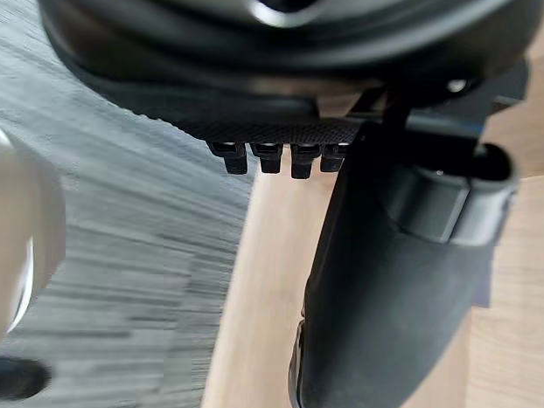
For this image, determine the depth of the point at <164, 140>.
647 mm.
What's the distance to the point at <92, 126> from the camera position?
Maybe 564 mm.
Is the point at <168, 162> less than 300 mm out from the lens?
nope
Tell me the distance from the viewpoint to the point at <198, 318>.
Approximately 666 mm.
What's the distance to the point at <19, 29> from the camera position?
507 mm or so.
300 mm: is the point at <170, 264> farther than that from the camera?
yep
